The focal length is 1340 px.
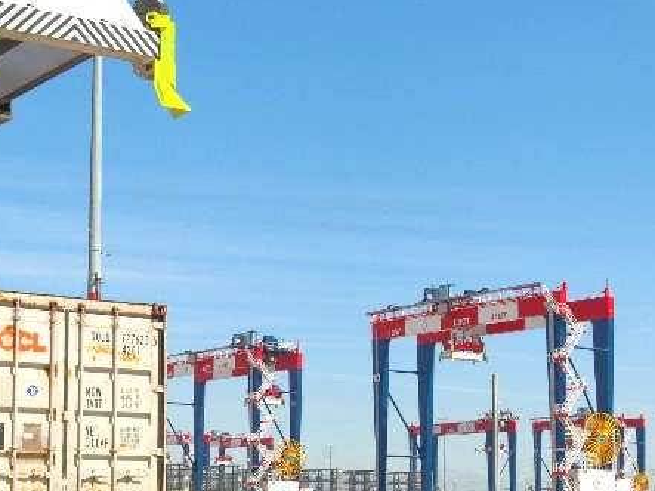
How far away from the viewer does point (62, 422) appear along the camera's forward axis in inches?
430

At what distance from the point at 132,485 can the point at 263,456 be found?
6595 cm

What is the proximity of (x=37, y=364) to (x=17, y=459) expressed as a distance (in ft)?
2.59

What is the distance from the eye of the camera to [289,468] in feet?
184

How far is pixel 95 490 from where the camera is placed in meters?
11.1

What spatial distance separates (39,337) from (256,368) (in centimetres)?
6666

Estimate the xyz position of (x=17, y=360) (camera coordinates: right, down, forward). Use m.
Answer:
(-2.50, 0.92, 10.63)

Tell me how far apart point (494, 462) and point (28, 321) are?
2301 centimetres

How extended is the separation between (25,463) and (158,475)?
4.21 feet

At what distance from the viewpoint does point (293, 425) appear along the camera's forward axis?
255 feet

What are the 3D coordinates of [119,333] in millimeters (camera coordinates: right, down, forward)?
(-1784, 753, 11402)

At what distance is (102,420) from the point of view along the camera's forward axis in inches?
442

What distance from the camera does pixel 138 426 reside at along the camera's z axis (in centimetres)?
1143

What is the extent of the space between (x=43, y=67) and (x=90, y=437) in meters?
3.23

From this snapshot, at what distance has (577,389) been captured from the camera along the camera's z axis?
55.8m

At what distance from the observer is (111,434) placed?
11.2 m

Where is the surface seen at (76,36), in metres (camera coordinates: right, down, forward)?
(-2.01, -1.68, 10.71)

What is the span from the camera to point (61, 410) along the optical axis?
1094 cm
